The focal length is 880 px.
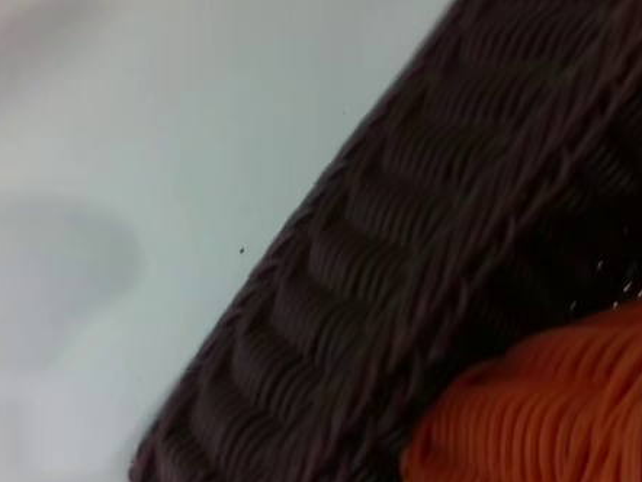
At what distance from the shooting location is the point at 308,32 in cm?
27.8

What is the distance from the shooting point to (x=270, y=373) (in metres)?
0.25

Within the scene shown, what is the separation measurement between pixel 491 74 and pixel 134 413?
0.15 m

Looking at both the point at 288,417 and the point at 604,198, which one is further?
the point at 604,198

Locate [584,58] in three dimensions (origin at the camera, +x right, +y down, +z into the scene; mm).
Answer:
(69, -48, 231)

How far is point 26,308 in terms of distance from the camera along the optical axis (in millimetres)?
251

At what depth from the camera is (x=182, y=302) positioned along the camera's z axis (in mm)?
278

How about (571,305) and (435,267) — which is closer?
(435,267)

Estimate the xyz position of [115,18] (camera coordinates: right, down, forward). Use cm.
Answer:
(-5.6, -6.1, 24.4)

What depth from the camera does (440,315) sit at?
22.0cm

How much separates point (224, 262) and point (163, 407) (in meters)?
0.05

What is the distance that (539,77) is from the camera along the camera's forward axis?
9.57 inches

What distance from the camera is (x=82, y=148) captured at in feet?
0.81

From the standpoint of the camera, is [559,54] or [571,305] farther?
[571,305]

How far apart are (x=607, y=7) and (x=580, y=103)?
3.3 cm

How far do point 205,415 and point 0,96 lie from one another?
0.10m

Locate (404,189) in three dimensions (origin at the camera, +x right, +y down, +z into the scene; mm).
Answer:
(24, -15, 256)

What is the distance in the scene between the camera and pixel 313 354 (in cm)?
23.8

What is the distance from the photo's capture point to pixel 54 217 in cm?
24.9

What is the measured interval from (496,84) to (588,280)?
11.5 cm

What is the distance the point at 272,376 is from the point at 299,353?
1.0cm
